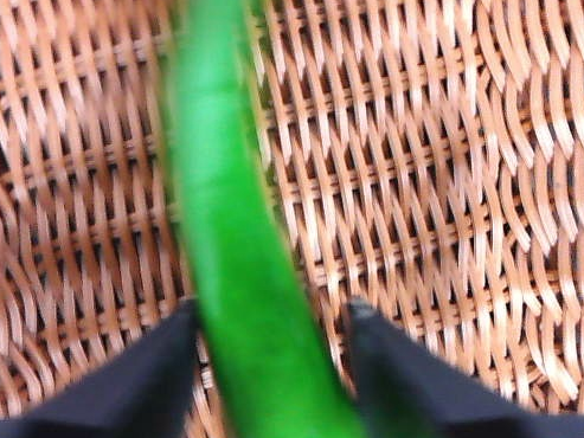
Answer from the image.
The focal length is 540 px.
### Which is at less depth: the spot at pixel (422, 248) or the spot at pixel (295, 436)?
(1) the spot at pixel (295, 436)
(2) the spot at pixel (422, 248)
1

### Report the point-to-point distance between the pepper at (236, 276) and the spot at pixel (59, 246).
(1) 40 centimeters
(2) 6 centimeters
(3) 22 centimeters
(4) 11 centimeters
2

### Can you tell how far the pepper at (236, 276) is from the camera?
(1) 26 centimeters
(2) 56 centimeters
(3) 120 centimeters
(4) 12 centimeters
4

### How far does the spot at pixel (306, 270) lie from the point of view of this shot?
(1) 4 centimeters
(2) 15 centimeters
(3) 8 centimeters
2

